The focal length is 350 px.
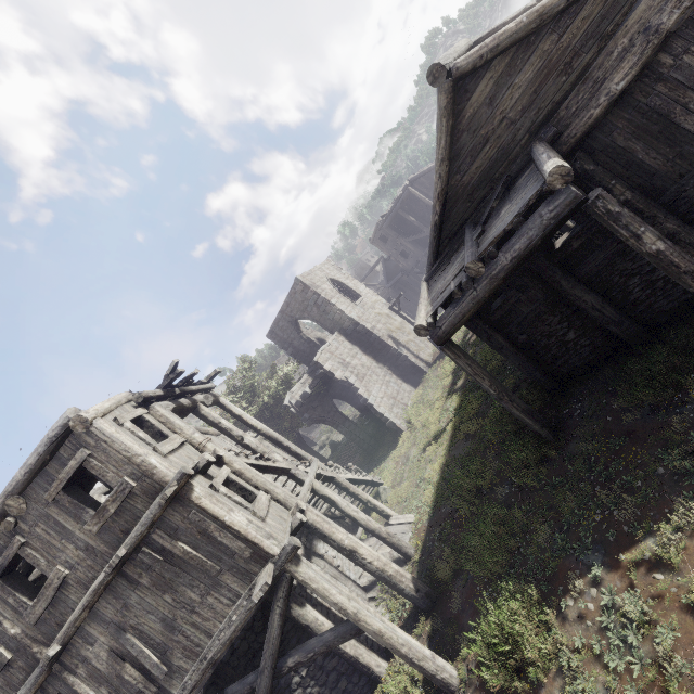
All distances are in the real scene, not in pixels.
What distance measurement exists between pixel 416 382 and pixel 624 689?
2017 cm

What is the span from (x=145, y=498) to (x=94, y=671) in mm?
3741

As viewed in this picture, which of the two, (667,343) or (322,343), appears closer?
(667,343)

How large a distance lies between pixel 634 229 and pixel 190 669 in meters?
12.5

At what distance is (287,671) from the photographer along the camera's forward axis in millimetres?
7543

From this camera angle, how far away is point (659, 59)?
6.45 metres

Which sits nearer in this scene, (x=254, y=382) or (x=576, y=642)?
(x=576, y=642)

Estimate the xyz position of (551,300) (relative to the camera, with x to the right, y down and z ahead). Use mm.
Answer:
(5615, -1266, 9531)

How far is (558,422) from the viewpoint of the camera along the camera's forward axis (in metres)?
9.76

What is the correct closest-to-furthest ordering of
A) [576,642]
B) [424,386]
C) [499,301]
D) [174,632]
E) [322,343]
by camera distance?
[576,642], [174,632], [499,301], [424,386], [322,343]

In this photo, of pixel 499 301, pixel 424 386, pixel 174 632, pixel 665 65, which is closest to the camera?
pixel 665 65

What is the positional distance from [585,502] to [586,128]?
7.95 meters

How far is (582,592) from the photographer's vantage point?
6242 millimetres

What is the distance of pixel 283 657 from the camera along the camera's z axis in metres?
7.66

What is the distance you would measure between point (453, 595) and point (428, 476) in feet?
18.2

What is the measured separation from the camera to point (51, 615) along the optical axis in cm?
759

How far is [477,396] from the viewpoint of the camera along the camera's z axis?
15.6 m

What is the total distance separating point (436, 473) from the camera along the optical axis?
1430 cm

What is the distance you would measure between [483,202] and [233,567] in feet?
35.0

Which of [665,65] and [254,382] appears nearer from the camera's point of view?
[665,65]

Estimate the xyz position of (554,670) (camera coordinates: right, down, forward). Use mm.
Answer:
(3485, 5433, 5824)

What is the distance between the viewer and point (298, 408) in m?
21.9

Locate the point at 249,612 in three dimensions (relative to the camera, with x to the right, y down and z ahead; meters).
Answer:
(-2.09, 5.71, 7.47)
